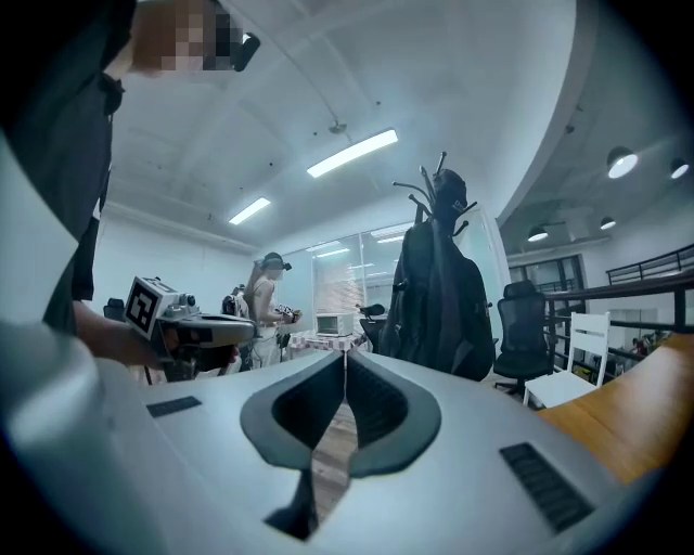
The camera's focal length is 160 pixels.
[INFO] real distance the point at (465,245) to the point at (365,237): 187.3cm.
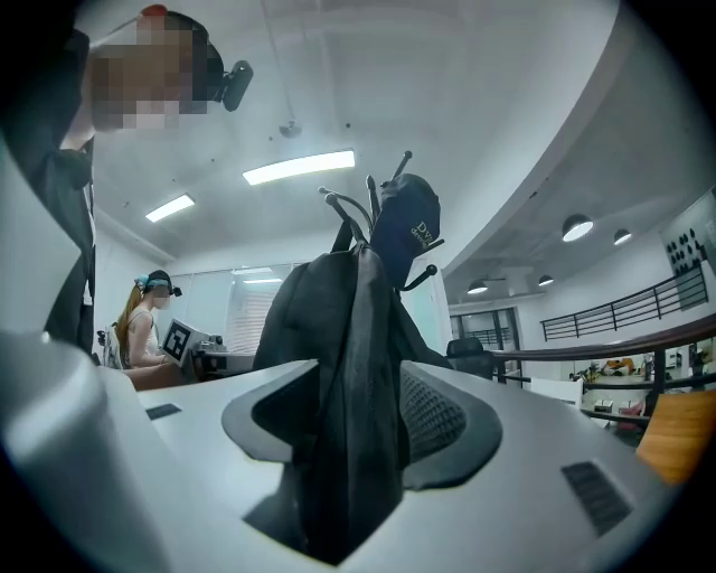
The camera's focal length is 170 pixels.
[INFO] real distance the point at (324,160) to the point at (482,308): 589.3cm.
